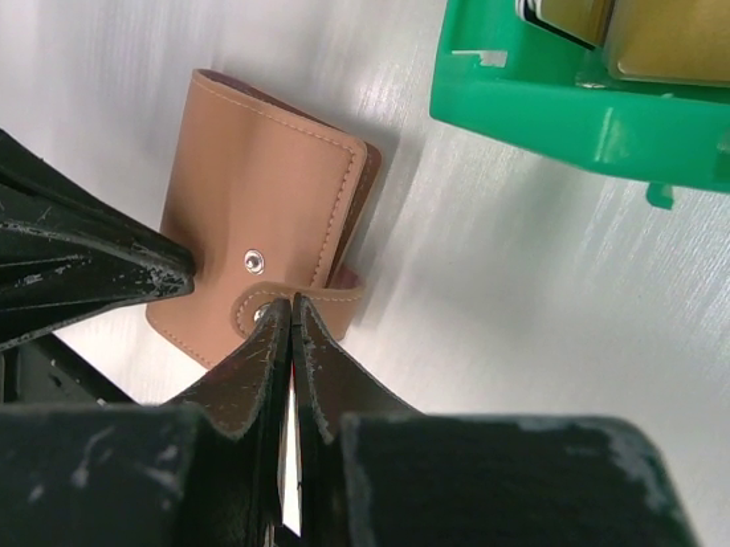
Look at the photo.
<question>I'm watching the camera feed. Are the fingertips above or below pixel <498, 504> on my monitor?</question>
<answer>above</answer>
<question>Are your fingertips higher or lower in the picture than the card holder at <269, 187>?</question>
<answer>lower</answer>
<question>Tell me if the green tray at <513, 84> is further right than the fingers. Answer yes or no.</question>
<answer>yes</answer>
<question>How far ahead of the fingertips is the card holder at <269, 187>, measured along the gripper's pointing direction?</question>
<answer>1.6 inches</answer>
